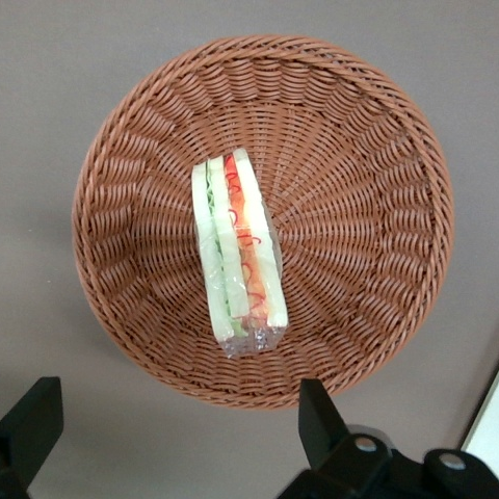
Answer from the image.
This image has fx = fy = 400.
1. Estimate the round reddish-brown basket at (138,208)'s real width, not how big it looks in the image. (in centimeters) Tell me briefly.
I'd say 29.0 centimeters.
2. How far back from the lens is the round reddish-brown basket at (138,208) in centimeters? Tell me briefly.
35.2 centimeters, roughly.
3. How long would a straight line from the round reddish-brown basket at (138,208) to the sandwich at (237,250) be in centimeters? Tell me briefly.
Around 12.0 centimeters.
